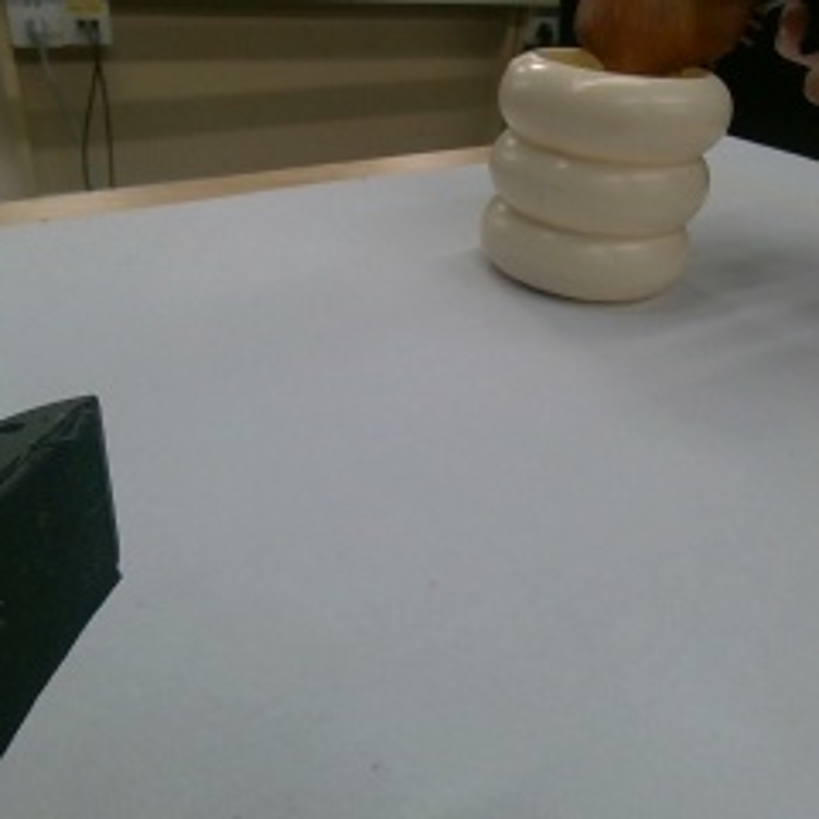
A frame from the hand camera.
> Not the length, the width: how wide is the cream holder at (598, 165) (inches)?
3.8 inches
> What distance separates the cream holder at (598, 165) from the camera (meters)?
0.319 meters
